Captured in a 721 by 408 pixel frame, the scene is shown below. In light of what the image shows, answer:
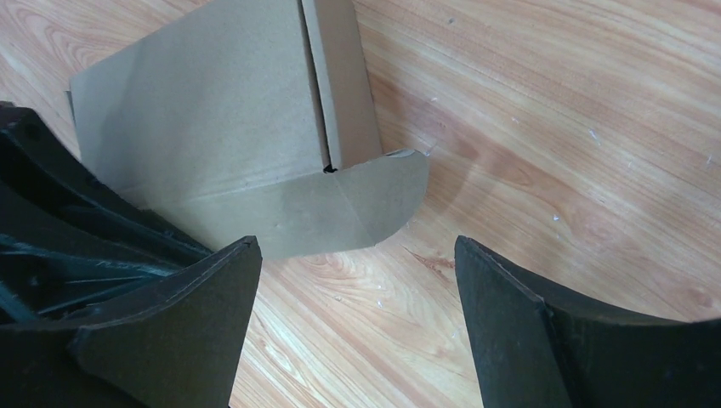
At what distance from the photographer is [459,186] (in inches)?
7.36

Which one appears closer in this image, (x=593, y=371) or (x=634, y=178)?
(x=593, y=371)

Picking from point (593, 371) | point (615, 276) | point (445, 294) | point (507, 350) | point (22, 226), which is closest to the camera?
point (593, 371)

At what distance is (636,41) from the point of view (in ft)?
0.49

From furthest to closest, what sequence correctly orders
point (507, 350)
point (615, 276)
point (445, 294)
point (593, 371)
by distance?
point (445, 294)
point (615, 276)
point (507, 350)
point (593, 371)

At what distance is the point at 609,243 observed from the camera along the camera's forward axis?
16.4 cm

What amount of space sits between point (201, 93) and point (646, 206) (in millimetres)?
210

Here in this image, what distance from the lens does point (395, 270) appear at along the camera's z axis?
0.687 feet

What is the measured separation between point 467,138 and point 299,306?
5.90 inches

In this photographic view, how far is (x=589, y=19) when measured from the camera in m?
0.15

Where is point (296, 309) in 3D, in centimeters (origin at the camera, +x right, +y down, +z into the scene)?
(-4.0, 7.2, 24.4)

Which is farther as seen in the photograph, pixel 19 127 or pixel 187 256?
pixel 187 256

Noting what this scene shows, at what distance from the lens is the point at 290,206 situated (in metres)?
0.17

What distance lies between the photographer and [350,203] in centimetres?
16.0

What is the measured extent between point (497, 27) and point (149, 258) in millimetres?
201

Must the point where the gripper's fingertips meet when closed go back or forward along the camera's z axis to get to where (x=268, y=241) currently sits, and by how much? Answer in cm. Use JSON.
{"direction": "forward", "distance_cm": 4.0}

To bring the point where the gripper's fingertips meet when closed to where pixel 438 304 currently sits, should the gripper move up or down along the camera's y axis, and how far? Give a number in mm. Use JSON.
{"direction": "down", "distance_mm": 39}

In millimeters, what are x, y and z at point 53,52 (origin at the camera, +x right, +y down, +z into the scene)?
(-258, -128, 308)

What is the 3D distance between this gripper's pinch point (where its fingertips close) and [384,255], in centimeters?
6.6

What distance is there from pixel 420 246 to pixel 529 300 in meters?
0.12

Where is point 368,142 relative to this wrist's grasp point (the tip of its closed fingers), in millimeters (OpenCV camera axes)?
(12, -48, 33)

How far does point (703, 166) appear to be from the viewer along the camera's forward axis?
0.479ft

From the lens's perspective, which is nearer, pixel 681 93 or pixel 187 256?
pixel 681 93

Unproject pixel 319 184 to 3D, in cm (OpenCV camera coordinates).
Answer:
(-1.6, -0.7, 15.7)

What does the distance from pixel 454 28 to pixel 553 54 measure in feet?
0.15

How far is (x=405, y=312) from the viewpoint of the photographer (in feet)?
0.69

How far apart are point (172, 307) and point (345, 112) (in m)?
0.11
